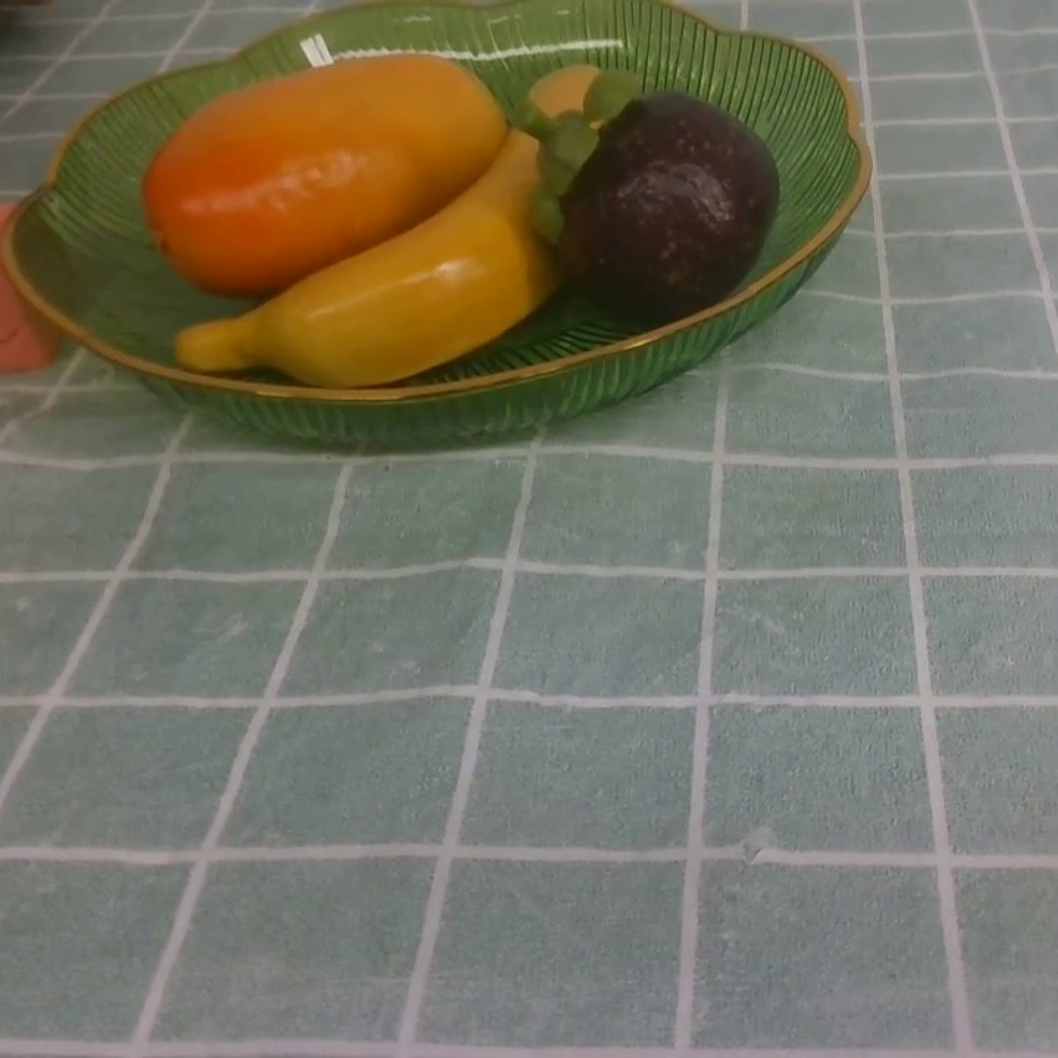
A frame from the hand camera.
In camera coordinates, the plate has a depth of 32.1 centimeters.
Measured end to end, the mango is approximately 10.7 centimeters.
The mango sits 36.6 centimeters from the camera.
